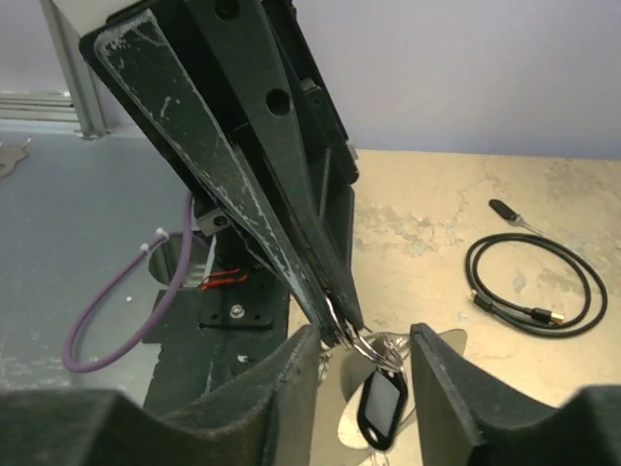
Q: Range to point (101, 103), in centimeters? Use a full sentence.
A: Measured from the camera, point (101, 103) is 72.4cm away.
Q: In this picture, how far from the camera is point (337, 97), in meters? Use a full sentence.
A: The range from the camera to point (337, 97) is 0.704m.
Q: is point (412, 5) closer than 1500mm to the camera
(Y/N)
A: Y
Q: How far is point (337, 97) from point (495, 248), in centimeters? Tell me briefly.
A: Straight-line distance, point (337, 97) to point (495, 248): 32.5cm.
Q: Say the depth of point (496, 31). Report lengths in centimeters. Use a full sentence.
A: Point (496, 31) sits 63.3cm from the camera.
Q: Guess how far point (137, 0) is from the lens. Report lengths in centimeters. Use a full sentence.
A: From where the picture was taken, point (137, 0) is about 15.9cm away.
